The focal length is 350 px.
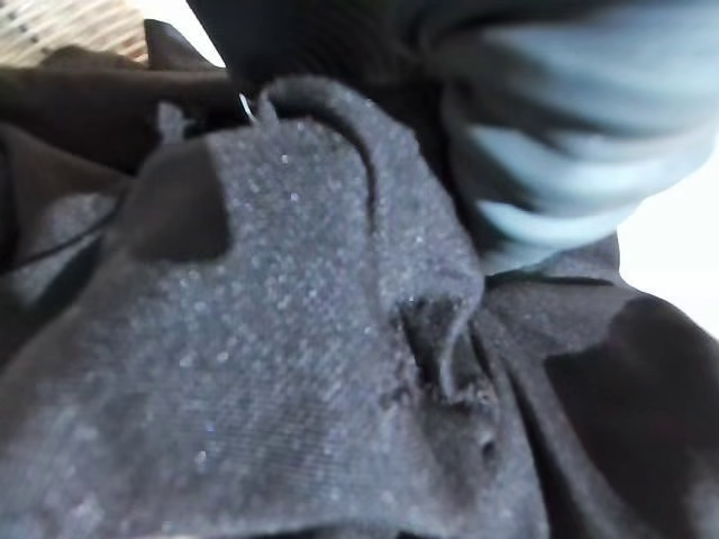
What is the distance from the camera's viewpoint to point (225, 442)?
4.5 centimetres

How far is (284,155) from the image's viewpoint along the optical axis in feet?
0.183

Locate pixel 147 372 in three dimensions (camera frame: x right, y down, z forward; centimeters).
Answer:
(-2.8, 1.0, 4.5)

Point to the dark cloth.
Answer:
[281, 337]

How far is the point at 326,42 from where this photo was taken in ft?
0.244

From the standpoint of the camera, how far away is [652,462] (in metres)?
0.065

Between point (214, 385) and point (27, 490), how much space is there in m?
0.022

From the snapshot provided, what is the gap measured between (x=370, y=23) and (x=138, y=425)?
76 mm

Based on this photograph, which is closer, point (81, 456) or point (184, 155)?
point (81, 456)

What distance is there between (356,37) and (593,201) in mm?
57

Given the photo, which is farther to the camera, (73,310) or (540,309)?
(540,309)

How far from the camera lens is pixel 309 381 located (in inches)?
1.96

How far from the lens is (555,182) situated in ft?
0.211

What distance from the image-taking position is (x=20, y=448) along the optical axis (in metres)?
0.038

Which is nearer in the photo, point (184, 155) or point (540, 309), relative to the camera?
point (184, 155)

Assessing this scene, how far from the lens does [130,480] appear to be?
0.141ft

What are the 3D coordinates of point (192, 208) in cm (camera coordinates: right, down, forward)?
(-2.7, -1.3, 5.5)
